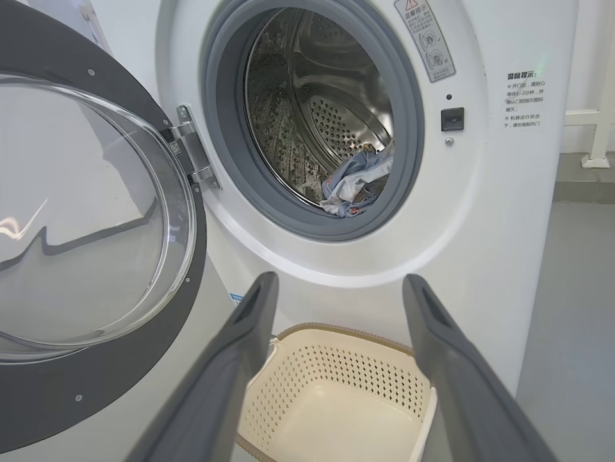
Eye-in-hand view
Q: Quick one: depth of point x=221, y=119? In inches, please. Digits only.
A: 18.6
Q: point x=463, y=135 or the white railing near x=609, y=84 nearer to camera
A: point x=463, y=135
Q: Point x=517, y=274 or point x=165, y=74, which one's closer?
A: point x=517, y=274
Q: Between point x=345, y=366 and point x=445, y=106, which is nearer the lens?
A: point x=445, y=106
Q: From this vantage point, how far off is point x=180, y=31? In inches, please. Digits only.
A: 16.3
